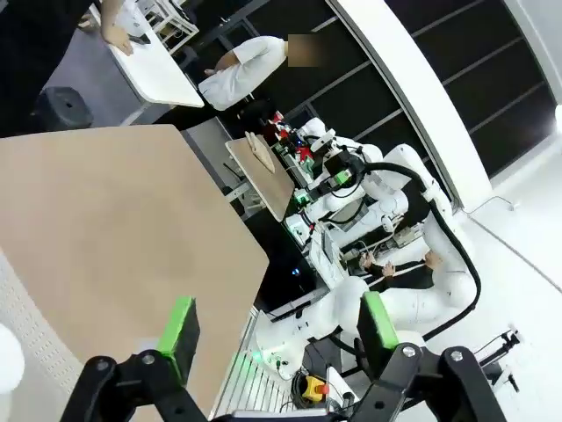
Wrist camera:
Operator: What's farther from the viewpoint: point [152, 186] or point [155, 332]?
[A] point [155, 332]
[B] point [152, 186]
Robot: [B] point [152, 186]
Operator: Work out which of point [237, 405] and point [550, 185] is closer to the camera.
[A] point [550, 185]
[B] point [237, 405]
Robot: [B] point [237, 405]
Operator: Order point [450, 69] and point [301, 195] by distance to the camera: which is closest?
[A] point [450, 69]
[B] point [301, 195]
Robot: [B] point [301, 195]
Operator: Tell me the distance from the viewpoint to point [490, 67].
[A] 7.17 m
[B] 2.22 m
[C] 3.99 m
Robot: [C] 3.99 m
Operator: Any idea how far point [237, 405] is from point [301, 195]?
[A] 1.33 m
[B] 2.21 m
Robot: [B] 2.21 m
